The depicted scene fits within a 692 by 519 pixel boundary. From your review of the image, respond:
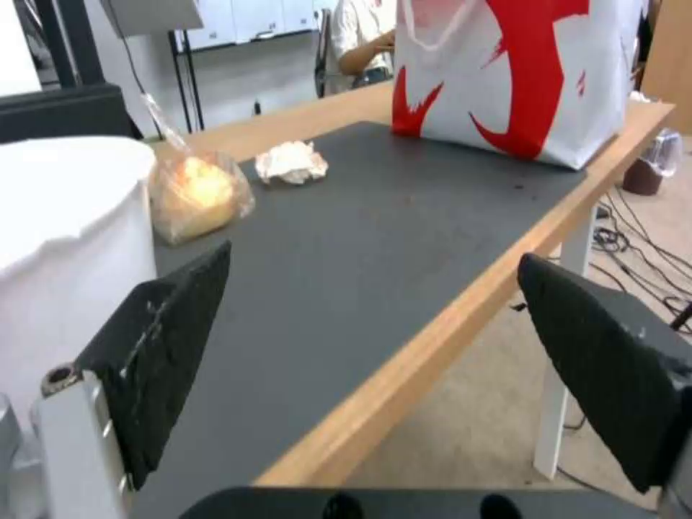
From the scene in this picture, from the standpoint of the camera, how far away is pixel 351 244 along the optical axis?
338mm

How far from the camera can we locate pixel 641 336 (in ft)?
0.264

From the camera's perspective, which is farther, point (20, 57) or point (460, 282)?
point (20, 57)

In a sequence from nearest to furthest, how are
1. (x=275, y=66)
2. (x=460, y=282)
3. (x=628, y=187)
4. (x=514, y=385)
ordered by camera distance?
1. (x=460, y=282)
2. (x=514, y=385)
3. (x=628, y=187)
4. (x=275, y=66)

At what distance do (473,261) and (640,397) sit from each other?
0.756ft

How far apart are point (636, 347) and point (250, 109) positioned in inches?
129.43

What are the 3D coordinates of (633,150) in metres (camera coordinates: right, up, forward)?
(0.400, 0.115, 0.482)

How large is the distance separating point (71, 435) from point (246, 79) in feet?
10.690

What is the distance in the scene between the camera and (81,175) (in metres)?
0.263

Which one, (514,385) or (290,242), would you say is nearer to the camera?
(290,242)

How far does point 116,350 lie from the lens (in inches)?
2.92

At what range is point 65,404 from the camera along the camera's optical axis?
0.064 m

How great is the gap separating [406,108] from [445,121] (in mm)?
74

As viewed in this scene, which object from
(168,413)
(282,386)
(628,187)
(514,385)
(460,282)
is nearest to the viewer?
(168,413)

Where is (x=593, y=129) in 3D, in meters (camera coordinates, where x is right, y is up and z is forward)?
(0.295, 0.117, 0.412)

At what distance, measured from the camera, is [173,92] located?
2.616 m

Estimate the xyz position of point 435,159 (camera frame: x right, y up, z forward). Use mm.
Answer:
(129, 108, 502)

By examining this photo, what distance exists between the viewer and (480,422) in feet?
3.882

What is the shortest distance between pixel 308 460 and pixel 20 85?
26.52 inches

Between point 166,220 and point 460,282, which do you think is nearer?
point 460,282

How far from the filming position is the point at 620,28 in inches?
15.05

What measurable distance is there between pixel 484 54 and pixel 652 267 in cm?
180.5

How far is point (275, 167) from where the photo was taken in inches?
17.95
